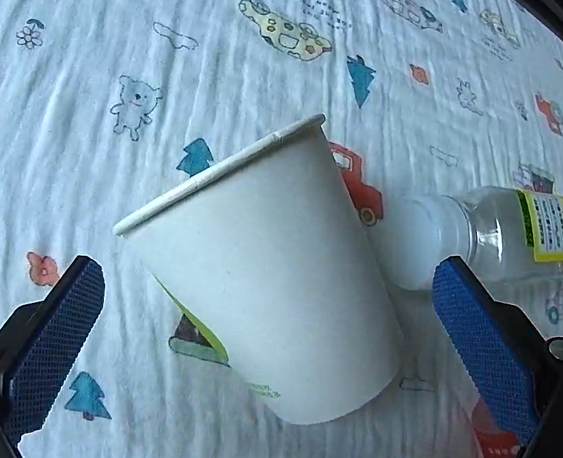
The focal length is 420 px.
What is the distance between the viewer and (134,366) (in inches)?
5.58

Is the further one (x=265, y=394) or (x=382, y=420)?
(x=382, y=420)

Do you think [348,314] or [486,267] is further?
[486,267]

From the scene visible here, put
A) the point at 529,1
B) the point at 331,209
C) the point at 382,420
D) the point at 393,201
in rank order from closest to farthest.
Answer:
the point at 331,209, the point at 382,420, the point at 393,201, the point at 529,1

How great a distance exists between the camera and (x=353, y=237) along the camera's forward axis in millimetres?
123

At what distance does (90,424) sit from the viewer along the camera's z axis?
0.430 ft

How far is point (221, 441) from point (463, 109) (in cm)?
22.6

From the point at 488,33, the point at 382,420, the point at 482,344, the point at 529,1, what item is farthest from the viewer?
the point at 529,1

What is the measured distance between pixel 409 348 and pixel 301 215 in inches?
4.55

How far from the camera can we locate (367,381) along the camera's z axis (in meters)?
0.120

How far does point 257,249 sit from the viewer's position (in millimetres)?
107

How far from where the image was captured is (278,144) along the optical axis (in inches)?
4.11

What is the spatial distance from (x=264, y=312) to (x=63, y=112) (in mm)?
108

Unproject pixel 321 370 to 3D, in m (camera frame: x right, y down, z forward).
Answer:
(0.011, 0.041, 0.117)

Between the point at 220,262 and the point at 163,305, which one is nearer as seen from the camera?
the point at 220,262

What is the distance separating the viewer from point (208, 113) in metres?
0.170

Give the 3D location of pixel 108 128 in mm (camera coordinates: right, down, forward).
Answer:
(-67, -37, 151)

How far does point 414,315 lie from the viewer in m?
0.195

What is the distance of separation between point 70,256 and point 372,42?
7.48 inches

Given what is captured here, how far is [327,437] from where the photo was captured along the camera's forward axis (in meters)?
0.167

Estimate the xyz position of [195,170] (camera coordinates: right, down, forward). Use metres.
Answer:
(-0.034, -0.023, 0.164)

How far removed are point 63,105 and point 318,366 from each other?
0.131 meters

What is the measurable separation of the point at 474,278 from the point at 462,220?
0.060 m
